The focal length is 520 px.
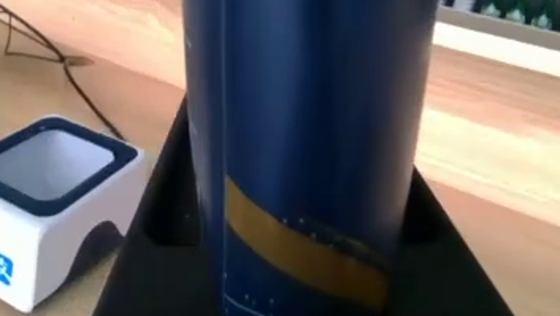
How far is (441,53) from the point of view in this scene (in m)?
0.532

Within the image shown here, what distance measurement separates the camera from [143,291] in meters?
0.073

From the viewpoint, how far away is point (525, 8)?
5.822 ft

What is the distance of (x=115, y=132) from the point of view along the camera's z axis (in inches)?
20.90

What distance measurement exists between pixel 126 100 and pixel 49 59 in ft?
0.505

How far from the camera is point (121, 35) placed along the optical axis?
2.243ft

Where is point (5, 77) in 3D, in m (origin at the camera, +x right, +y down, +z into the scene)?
(-0.336, -0.098, 0.593)

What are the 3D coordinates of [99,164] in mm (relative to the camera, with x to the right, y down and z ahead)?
(-127, 5, 352)

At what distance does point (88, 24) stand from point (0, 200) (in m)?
0.474

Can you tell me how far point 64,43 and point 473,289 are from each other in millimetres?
767

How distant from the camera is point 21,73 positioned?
1.989 feet

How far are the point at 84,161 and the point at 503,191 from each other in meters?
0.422

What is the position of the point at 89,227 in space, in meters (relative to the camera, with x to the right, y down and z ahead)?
(-0.121, 0.044, 0.318)

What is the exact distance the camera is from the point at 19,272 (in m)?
0.288

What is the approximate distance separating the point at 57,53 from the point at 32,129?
384mm

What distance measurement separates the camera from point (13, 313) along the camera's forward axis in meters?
0.297

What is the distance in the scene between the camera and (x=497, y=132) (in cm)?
53.5

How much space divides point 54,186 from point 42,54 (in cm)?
40.6
